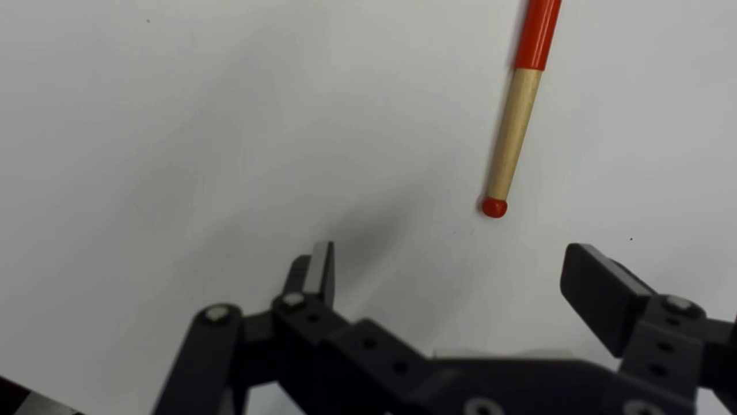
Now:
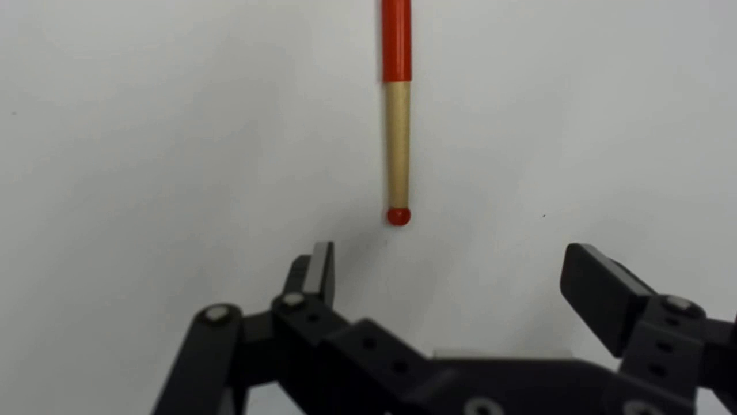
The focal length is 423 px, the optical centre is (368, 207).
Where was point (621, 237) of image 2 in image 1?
[702, 275]
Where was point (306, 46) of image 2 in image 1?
[444, 16]
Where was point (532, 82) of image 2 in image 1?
[656, 97]
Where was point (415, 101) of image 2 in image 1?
[537, 94]
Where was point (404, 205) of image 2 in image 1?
[504, 197]
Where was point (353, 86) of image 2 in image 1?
[481, 66]
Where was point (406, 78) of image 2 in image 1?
[540, 67]
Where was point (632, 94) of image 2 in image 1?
out of view
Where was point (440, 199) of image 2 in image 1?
[536, 199]
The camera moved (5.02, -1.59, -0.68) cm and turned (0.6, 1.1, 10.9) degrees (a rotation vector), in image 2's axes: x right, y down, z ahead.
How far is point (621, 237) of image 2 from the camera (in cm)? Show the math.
In image 1: (702, 275)
Lens distortion: small
With the camera's turn undone = (702, 275) rotated by (-0.6, -1.1, -10.9) degrees = (696, 216)
Parallax in x = 696 - 621 = 75 px
Pixels from centre = 696 - 368 = 328 px
Depth = (focal length * move right - pixels from centre * move ahead) / parallax = (423 * 5.02 - 328 * (-0.68)) / 75 = (2123.46 - (-223.04)) / 75 = 2346.5 / 75 = 31.3 cm
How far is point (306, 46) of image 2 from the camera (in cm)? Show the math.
In image 1: (444, 16)
Lens distortion: small
With the camera's turn undone = (444, 16) rotated by (-0.6, -1.1, -10.9) degrees = (399, 12)
Parallax in x = 399 - 306 = 93 px
Pixels from centre = 399 - 368 = 31 px
Depth = (focal length * move right - pixels from centre * move ahead) / parallax = (423 * 5.02 - 31 * (-0.68)) / 93 = (2123.46 - (-21.08)) / 93 = 2144.54 / 93 = 23.1 cm
